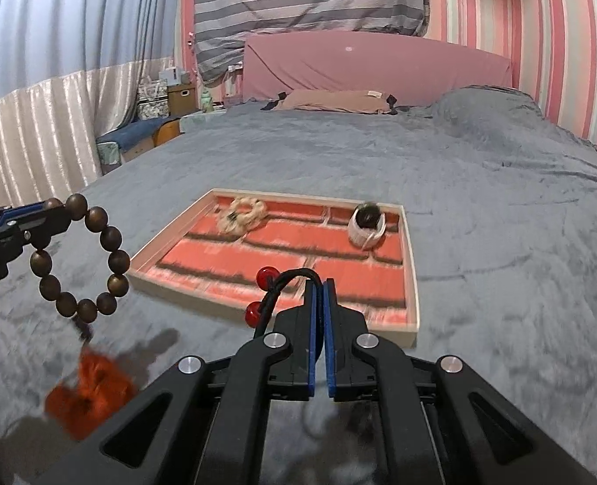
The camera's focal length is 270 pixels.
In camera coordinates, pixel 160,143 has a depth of 177.4 centimeters.
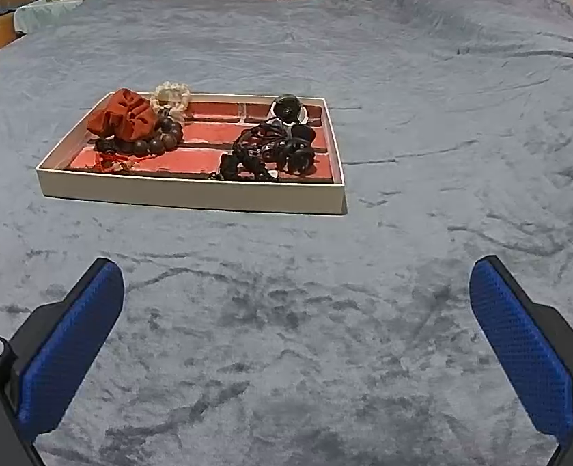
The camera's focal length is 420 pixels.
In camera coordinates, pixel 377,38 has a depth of 103.4 centimeters.
